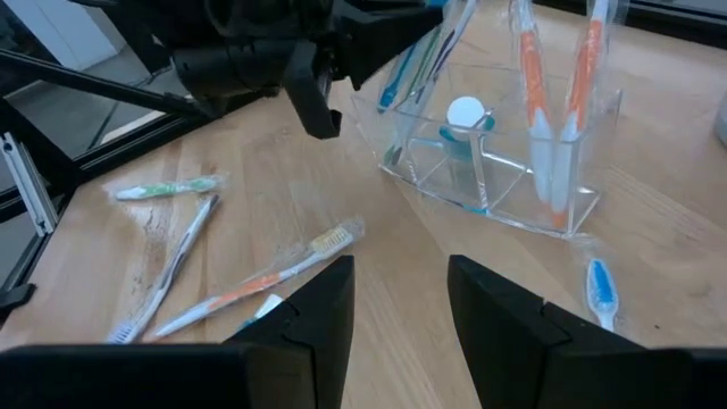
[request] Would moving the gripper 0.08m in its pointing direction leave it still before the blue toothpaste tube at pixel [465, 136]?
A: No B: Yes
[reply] B
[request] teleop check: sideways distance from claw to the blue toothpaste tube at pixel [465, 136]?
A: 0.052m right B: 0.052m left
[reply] A
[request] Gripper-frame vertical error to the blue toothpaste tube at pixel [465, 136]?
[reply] 0.016m up
